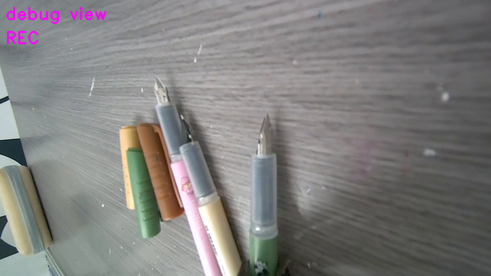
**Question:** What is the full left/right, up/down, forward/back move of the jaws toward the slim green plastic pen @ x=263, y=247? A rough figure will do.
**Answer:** 0 centimetres to the right; 2 centimetres up; 0 centimetres back

